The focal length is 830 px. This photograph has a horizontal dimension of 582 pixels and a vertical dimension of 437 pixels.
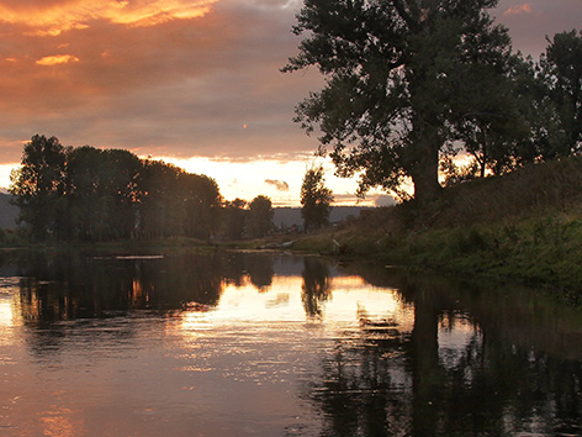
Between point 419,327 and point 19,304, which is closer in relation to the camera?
point 419,327

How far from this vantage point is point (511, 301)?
20129 mm

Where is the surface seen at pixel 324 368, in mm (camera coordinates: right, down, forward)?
(465, 2148, 11748)

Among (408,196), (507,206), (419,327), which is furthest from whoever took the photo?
(408,196)

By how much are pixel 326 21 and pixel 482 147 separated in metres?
11.7

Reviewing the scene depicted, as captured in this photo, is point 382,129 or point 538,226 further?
point 382,129

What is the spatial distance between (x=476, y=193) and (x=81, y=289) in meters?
19.3

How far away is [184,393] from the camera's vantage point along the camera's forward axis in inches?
393

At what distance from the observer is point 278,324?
56.0 feet

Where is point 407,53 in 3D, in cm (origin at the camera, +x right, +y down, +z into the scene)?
(529, -758, 4013)

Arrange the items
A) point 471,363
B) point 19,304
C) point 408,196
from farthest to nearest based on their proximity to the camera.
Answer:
1. point 408,196
2. point 19,304
3. point 471,363

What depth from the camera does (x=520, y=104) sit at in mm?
48316

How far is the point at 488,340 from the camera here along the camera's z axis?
563 inches

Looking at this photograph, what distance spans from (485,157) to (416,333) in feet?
112

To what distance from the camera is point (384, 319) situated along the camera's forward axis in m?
17.7

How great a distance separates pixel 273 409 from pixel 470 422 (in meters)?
2.11

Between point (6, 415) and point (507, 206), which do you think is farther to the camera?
point (507, 206)

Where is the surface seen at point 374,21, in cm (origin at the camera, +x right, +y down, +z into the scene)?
(375, -909, 4015)

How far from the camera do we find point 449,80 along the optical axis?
38.0 metres

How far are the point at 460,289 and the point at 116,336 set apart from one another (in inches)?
468

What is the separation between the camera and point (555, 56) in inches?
2263

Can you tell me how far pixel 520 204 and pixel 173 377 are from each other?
24.4 m

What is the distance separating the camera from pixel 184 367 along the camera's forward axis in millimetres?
11834
